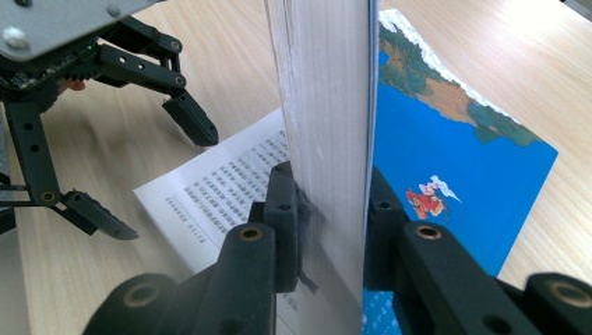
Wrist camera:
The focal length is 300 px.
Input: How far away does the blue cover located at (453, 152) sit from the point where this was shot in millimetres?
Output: 248
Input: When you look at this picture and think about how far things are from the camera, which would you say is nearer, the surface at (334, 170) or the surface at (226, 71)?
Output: surface at (334, 170)
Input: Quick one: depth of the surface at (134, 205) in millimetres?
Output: 205
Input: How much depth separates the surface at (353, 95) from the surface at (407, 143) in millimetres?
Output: 179
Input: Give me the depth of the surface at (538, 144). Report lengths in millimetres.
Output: 257
